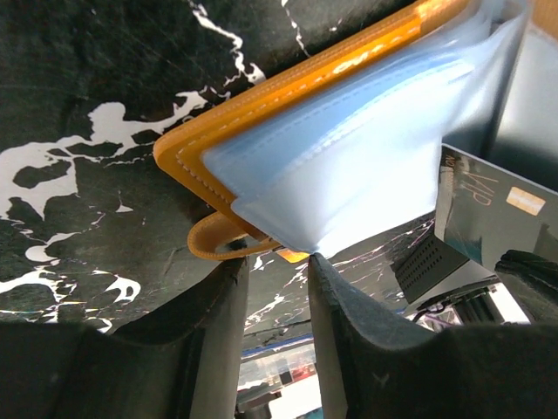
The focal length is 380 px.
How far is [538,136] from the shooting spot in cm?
9.0

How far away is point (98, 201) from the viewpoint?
9.0cm

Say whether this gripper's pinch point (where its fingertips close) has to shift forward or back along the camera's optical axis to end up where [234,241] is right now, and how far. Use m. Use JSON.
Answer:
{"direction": "back", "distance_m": 0.020}

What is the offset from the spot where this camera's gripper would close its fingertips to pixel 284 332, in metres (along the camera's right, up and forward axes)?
(0.007, -0.103, 0.226)

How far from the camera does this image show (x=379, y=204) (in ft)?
0.412

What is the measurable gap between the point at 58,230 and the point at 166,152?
0.134 feet

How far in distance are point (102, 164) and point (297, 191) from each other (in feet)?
0.146

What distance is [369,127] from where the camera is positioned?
8.2 cm

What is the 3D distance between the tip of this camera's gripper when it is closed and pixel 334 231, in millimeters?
31

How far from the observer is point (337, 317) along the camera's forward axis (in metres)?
0.082

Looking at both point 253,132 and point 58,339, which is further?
point 253,132

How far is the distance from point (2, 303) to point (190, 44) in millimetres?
109

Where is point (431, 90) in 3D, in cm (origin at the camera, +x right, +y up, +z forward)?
(3.2, 2.5, 7.8)

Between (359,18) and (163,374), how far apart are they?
0.066 m

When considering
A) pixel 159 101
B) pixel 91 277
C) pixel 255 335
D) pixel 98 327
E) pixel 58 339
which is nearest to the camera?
pixel 58 339

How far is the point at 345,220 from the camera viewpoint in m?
0.125

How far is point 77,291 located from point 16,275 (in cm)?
2.6

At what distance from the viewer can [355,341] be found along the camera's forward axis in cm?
6.1

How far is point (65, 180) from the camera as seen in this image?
80 millimetres

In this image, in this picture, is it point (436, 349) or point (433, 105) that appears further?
point (433, 105)

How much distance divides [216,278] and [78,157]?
0.051 meters

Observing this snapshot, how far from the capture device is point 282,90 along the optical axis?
7.2 centimetres

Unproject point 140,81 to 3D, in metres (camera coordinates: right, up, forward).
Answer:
(-0.024, 0.022, 0.065)

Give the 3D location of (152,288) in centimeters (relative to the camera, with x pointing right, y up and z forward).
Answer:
(-5.1, -3.1, 15.0)

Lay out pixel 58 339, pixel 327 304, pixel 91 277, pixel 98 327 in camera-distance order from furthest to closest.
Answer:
1. pixel 98 327
2. pixel 91 277
3. pixel 327 304
4. pixel 58 339

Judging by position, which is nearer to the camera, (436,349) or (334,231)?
(436,349)

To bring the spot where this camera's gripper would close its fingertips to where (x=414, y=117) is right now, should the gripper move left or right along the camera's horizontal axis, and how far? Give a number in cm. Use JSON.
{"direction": "right", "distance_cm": 3.2}
